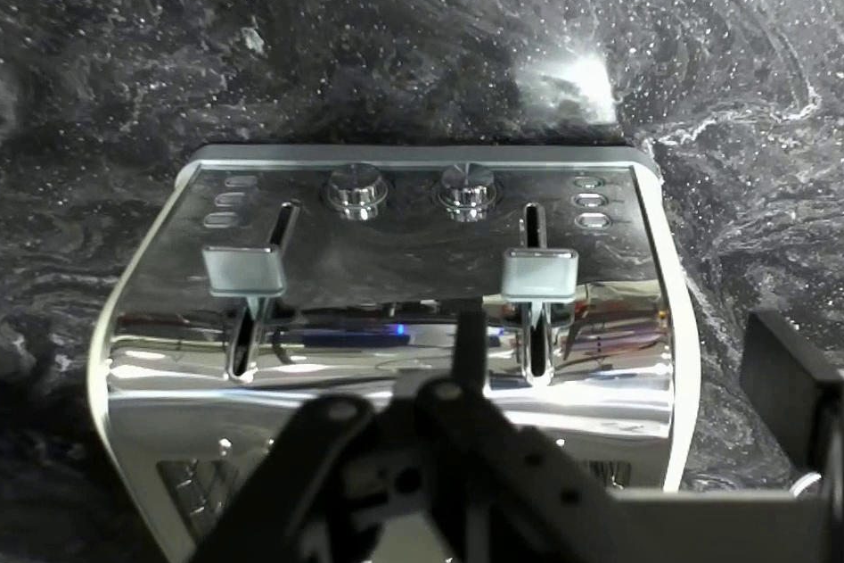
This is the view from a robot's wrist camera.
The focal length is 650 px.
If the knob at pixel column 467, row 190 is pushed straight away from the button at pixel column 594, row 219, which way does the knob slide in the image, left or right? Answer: Left.
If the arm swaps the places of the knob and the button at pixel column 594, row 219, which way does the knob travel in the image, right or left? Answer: Right.
